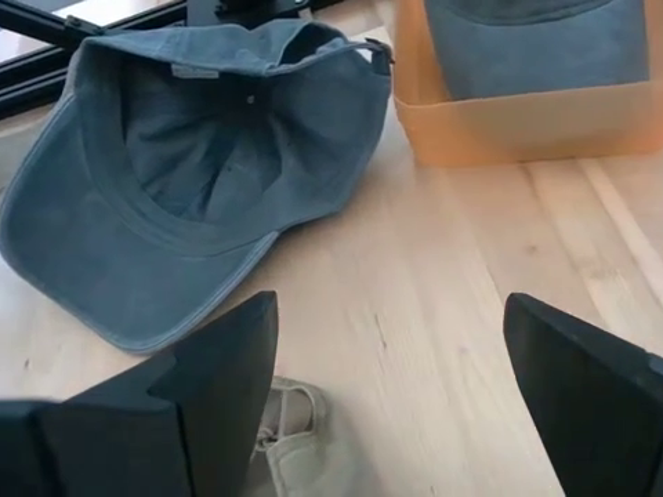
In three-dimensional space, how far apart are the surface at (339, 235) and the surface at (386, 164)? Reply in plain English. About 7 cm apart.
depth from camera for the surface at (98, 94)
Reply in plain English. I'd estimate 30 cm.
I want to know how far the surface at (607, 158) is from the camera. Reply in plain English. 29 cm from the camera.
